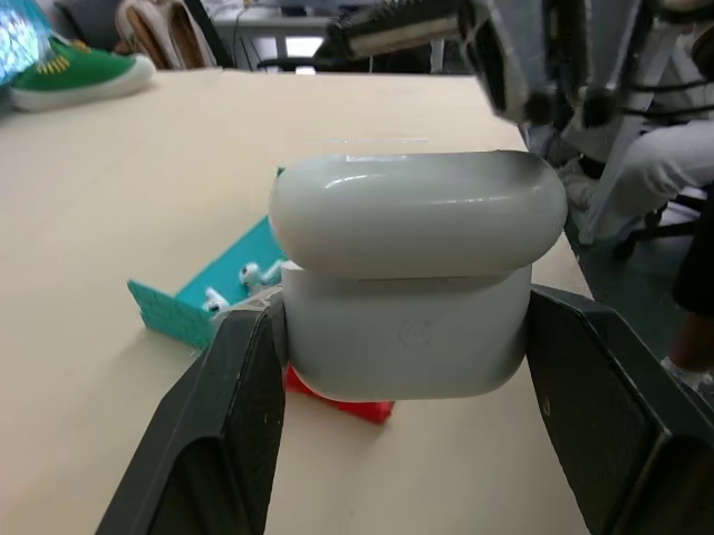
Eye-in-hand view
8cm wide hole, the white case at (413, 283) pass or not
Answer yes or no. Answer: yes
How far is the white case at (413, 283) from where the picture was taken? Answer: The camera is 0.083m from the white case at (413, 283).
